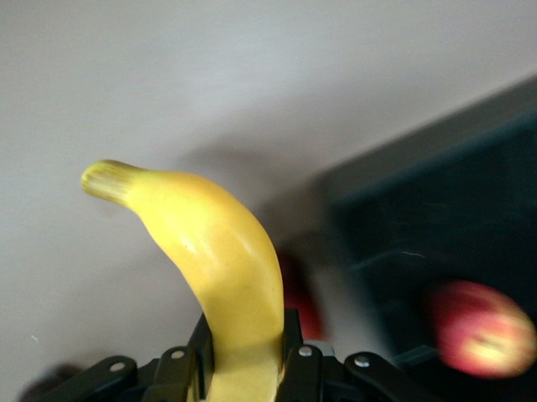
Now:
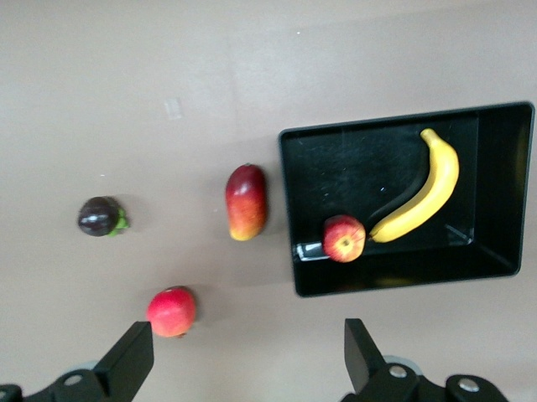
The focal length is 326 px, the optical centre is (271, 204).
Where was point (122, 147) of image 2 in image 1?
[46, 288]
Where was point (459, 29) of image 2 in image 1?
out of view
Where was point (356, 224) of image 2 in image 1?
[490, 300]
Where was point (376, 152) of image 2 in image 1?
[482, 157]
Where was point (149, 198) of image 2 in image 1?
[123, 348]
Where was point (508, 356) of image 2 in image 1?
out of view
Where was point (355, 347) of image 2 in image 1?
on the gripper
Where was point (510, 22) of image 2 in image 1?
out of view
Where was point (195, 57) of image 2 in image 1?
[106, 98]
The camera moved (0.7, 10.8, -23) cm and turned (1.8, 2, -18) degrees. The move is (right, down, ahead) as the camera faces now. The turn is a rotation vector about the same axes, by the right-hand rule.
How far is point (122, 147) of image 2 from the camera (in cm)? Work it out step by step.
Same point in image 1: (46, 288)
Lens distortion: small
Without the rotation = (46, 288) rotated by (-1.8, -2, 18) degrees = (10, 223)
Disparity in x = 10 − 122 = -112 px
Pixels from centre = 10 − 271 = -261 px
Depth = (focal length × move right − pixels from centre × move ahead) ÷ disparity = (326 × 0.7 − (-261) × (-23)) ÷ (-112) = (228.2 − 6003) ÷ (-112) = -5774.8 ÷ (-112) = 51.6 cm
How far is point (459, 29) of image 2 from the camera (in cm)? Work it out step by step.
Same point in image 1: out of view, so can't triangulate
Depth by eye ≈ 46.4 cm
